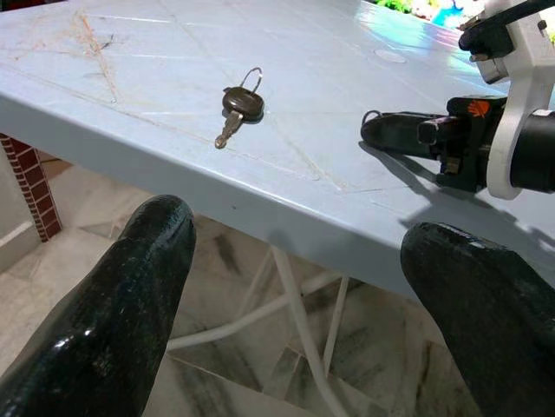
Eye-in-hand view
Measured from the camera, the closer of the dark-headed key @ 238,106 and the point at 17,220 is the dark-headed key @ 238,106.
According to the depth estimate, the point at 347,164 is 26.6cm from the camera.
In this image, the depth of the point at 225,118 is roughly 28.0cm.
